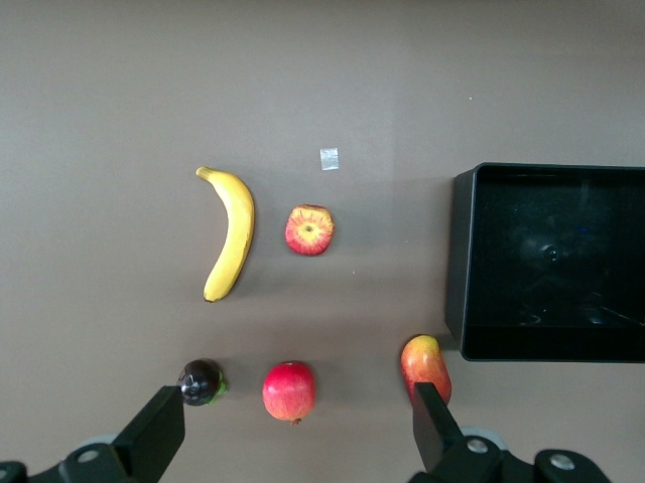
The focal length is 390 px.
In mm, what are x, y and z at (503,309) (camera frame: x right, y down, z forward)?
(267, 96, 584)

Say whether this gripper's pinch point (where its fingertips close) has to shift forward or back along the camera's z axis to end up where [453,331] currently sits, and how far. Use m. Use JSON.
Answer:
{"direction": "forward", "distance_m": 0.358}

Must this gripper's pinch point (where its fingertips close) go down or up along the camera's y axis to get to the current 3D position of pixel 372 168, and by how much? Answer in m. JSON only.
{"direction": "up", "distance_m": 0.173}

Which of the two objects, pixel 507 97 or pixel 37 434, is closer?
pixel 507 97

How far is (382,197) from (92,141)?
0.424 meters

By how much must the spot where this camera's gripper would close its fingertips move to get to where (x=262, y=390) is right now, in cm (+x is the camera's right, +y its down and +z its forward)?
(-7.8, 14.2, 38.3)

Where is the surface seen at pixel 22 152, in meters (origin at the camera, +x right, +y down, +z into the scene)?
(-0.436, -0.135, 0.557)

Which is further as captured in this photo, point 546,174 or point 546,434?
point 546,434

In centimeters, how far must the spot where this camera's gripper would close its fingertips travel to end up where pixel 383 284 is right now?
42.8

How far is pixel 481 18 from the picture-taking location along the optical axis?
53.6 cm

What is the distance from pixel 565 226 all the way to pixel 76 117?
72.5 cm

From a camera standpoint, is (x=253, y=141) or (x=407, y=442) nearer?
(x=253, y=141)

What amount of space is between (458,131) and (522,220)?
0.531 feet

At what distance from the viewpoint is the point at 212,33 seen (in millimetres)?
538

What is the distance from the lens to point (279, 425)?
60.7cm

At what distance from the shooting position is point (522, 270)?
22.73 inches

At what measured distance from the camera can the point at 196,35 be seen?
53.8cm

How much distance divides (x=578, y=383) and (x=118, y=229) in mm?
738

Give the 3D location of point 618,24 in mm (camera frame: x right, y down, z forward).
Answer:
(404, -306, 537)

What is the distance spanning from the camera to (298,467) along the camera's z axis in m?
0.615

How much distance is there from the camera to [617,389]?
602 mm

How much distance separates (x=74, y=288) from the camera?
1.905 ft

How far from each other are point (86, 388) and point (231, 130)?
45.5 cm

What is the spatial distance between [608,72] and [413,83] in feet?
0.900

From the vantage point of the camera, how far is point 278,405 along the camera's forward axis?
0.530 meters
